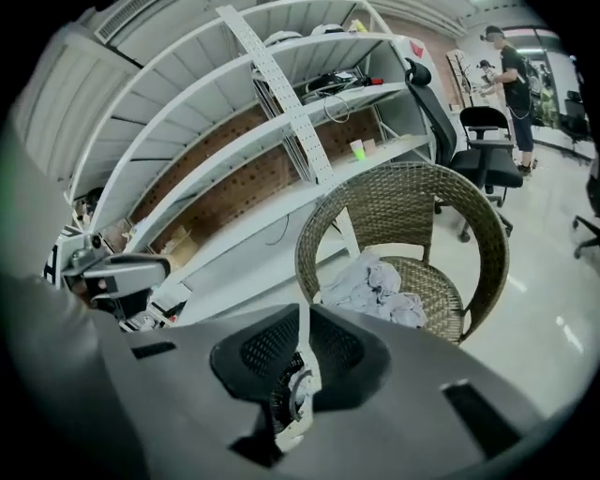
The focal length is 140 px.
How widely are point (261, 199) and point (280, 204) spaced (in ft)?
1.949

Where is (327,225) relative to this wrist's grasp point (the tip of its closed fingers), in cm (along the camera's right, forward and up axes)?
(8.8, 38.6, 9.2)

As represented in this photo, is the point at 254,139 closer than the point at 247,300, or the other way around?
the point at 254,139

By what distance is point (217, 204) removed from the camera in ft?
4.176

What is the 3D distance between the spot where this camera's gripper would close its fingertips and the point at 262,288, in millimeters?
1031

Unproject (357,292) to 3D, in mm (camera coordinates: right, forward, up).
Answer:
(163, 403, -174)

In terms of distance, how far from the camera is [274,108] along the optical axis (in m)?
0.950

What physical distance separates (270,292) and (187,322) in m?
0.937

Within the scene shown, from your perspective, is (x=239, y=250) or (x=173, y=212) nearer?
(x=173, y=212)

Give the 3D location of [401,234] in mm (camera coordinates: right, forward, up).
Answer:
(325, 420, 5)

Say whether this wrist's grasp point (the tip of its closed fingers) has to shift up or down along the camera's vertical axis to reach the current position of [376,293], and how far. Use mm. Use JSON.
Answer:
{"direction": "down", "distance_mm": 117}

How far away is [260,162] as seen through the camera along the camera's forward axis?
1.200m

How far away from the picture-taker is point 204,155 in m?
1.043

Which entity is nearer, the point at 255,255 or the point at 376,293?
the point at 376,293

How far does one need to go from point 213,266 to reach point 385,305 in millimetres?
1804

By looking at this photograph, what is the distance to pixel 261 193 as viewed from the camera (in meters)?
1.330

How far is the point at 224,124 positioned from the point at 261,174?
0.590 m

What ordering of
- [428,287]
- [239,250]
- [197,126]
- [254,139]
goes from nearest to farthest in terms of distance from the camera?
[428,287], [254,139], [197,126], [239,250]

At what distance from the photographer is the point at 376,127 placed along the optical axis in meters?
1.215

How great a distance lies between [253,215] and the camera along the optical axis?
1022 mm

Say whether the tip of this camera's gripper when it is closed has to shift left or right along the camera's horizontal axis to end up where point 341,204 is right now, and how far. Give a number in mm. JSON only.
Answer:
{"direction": "right", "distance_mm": 135}

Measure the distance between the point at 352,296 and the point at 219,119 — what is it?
59.95 inches

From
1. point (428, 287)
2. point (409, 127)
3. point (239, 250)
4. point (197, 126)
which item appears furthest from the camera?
point (239, 250)

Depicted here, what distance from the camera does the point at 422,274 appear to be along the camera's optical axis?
0.364m

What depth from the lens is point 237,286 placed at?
1151 millimetres

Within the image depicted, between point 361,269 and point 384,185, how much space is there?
11.30 inches

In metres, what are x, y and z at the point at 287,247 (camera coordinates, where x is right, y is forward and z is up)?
(-0.155, 1.261, -0.104)
